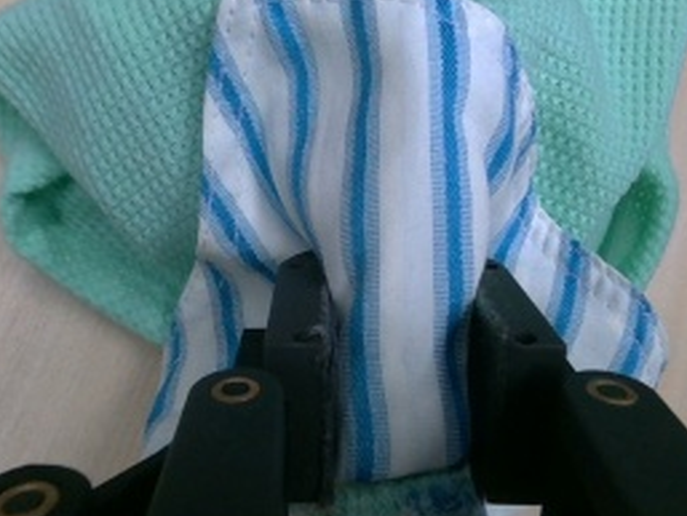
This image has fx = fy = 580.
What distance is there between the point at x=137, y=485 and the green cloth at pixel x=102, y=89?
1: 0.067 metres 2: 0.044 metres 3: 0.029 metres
1: 0.067 metres
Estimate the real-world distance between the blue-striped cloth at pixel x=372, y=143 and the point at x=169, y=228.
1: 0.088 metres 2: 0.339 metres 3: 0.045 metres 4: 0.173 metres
3: 0.045 metres
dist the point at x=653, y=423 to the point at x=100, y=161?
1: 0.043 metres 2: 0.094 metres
2: 0.094 metres
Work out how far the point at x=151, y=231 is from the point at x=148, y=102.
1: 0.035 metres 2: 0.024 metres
2: 0.024 metres
